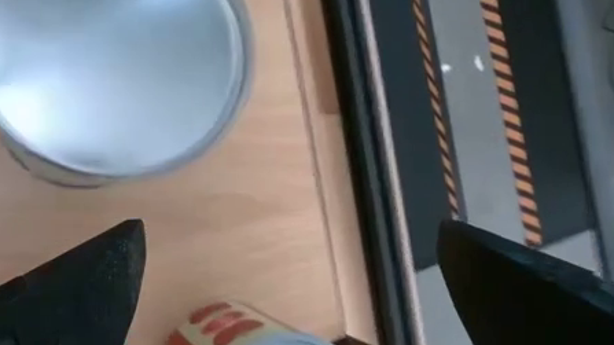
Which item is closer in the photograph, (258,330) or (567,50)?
(258,330)

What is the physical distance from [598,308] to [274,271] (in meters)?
0.173

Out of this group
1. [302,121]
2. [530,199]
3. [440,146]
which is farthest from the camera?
[530,199]

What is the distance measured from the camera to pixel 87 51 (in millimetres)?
109

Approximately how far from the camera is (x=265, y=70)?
23.3 centimetres

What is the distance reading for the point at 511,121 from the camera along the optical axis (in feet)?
5.715

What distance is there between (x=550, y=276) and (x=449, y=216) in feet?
5.003

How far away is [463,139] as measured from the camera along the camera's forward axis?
1600 mm

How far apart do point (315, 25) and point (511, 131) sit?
1620 millimetres

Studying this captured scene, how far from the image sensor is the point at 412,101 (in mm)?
1481

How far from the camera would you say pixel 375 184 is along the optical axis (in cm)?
30.4

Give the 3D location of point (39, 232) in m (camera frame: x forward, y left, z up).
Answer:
(0.173, 0.111, -0.025)

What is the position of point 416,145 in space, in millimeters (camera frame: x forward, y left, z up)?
(1479, -347, 89)

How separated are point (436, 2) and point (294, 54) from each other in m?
1.502

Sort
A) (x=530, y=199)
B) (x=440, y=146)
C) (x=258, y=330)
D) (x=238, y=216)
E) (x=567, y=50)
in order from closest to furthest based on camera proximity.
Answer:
(x=258, y=330), (x=238, y=216), (x=440, y=146), (x=530, y=199), (x=567, y=50)

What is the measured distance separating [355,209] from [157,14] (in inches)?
8.66

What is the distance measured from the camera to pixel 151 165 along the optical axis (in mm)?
113

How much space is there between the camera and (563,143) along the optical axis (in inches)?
74.73

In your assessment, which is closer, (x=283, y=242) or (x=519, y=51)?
(x=283, y=242)

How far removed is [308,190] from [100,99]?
14.6cm

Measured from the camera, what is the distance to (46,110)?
105 millimetres

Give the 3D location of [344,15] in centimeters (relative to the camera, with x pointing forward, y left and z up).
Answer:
(29.8, -2.4, 10.4)

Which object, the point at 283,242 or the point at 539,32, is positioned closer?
the point at 283,242
